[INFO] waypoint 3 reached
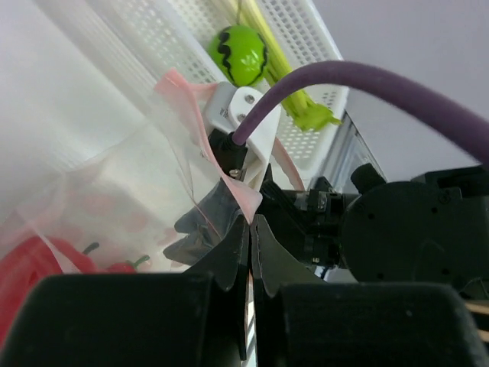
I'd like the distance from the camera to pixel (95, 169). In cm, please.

Around 30.7cm

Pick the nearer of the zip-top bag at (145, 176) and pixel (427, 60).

The zip-top bag at (145, 176)

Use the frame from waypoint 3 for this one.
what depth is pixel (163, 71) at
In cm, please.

Around 37.9cm

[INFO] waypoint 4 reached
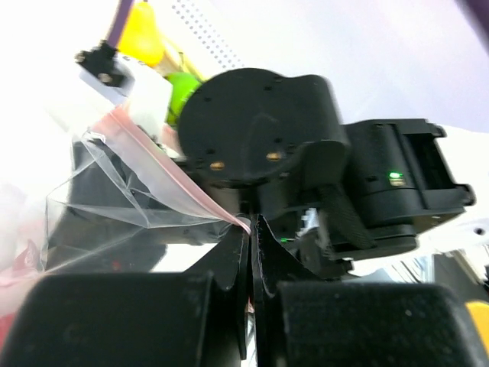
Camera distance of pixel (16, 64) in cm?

Around 35.5cm

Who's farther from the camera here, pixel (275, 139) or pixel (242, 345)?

Pixel (275, 139)

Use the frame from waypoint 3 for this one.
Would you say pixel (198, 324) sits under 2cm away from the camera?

No

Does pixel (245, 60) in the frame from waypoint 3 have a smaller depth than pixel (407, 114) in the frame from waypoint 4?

Yes

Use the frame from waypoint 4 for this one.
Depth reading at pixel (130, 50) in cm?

Around 41.2cm

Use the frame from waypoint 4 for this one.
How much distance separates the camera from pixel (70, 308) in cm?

Around 3.2cm

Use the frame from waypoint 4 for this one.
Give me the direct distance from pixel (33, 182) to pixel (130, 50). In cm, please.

Around 21.7cm

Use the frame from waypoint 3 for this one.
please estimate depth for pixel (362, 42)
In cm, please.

Around 57.5cm

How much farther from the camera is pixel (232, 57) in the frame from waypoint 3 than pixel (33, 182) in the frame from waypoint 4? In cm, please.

5.0cm

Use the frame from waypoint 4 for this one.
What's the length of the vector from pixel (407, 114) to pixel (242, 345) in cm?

Around 60.5cm

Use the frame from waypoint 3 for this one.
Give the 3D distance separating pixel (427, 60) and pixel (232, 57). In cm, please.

Around 40.6cm

